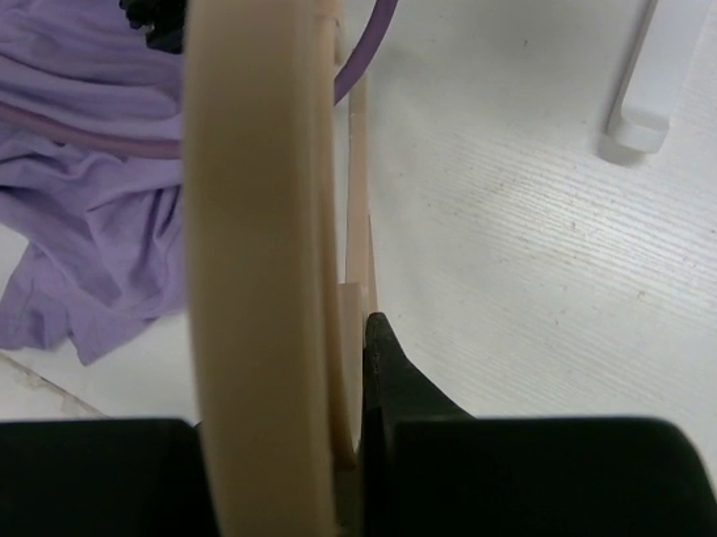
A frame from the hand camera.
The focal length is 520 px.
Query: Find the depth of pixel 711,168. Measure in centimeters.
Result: Approx. 30.2 centimeters.
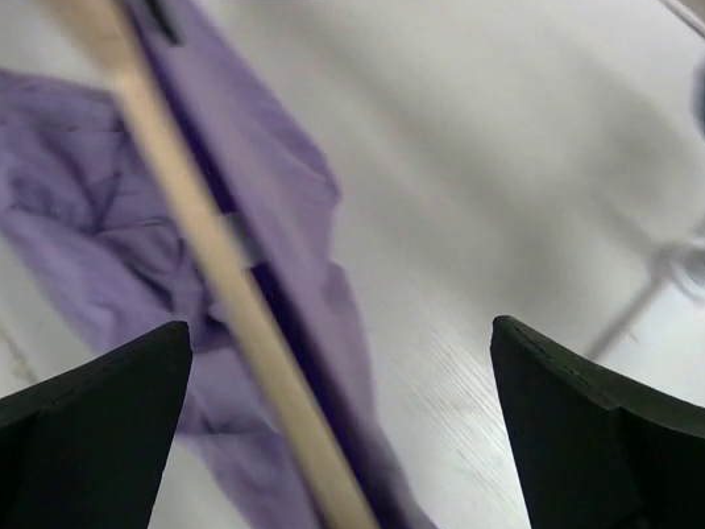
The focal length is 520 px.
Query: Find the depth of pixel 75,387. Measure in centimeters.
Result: Approx. 9.5 centimeters.
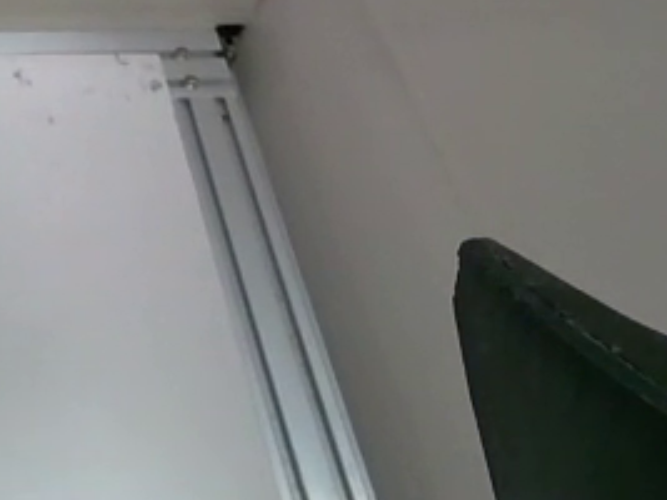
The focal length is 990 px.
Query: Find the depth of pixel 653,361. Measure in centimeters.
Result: Approx. 10.1 centimeters.
